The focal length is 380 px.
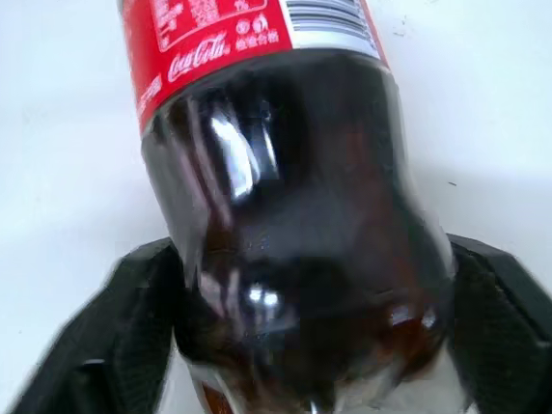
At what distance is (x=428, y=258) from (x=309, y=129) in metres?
0.032

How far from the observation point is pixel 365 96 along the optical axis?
7.5cm

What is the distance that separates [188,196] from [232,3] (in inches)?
1.50

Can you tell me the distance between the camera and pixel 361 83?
0.075 metres

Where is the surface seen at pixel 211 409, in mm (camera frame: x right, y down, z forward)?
(-14, 43, 80)

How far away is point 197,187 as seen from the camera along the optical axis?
0.237 feet

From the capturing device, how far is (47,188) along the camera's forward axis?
0.380ft

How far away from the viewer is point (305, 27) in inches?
2.86

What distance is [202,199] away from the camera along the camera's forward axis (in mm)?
72

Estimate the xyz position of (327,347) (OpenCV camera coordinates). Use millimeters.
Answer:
(9, 24, 64)

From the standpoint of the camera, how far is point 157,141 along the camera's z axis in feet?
0.255

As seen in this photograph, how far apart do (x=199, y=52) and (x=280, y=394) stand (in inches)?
2.53

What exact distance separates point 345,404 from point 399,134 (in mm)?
54

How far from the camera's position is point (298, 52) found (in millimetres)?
71

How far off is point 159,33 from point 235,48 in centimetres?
1.9

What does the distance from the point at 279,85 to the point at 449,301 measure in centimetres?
5.0

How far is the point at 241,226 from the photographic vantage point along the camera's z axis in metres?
0.068

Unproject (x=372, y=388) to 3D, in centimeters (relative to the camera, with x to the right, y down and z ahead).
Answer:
(1.8, 3.3, 7.0)
